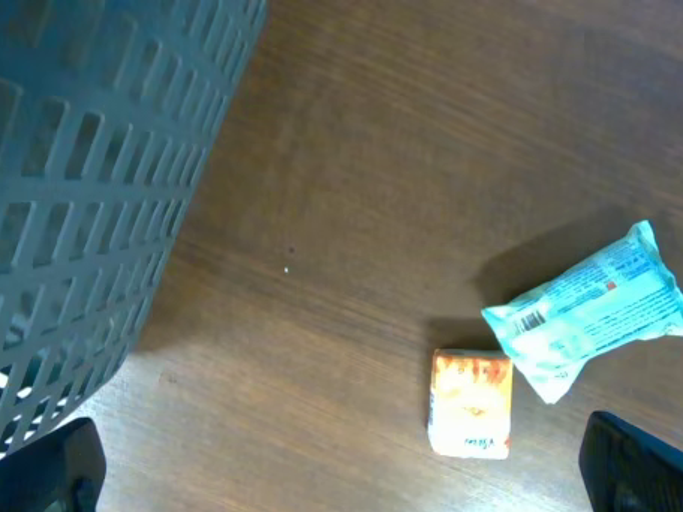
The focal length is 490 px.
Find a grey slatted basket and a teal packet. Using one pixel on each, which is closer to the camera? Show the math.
Grey slatted basket: pixel (47, 102), depth ~ 15.3 cm
Teal packet: pixel (616, 301), depth ~ 31.5 cm
Depths: 15.3 < 31.5
Closer: grey slatted basket
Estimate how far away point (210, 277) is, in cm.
37.9
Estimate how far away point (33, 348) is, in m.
0.21
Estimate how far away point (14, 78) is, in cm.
13.2
